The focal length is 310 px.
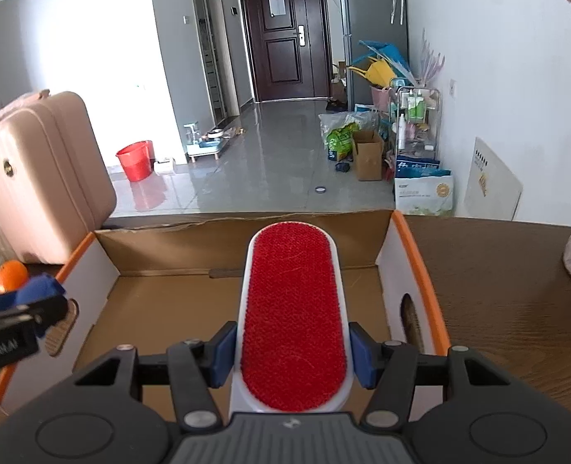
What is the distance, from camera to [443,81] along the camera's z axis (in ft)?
4.611

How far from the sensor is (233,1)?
10.775 ft

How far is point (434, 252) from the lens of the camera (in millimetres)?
319

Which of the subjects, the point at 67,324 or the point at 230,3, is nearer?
the point at 67,324

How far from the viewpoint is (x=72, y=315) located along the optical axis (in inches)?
10.16

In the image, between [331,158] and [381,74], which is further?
[331,158]

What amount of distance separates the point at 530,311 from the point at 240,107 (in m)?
4.125

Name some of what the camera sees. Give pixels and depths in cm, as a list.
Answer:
- stiff brush (292, 317): 13.0 cm
- box (414, 263): 21.5 cm

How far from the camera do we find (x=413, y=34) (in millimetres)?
1910

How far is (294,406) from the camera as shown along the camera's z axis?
0.099 m

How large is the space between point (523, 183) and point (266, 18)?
417.9 cm

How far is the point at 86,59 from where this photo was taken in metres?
2.109

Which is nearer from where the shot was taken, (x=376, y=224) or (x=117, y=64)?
(x=376, y=224)

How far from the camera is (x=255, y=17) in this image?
141.93 inches

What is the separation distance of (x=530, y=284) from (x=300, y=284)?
0.287 m

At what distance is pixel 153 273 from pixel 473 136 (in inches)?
51.76

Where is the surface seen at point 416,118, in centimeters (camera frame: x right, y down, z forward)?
(69.7, -62.4, 148.6)

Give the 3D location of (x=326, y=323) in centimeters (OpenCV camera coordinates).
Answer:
(1.8, 3.9, 12.8)
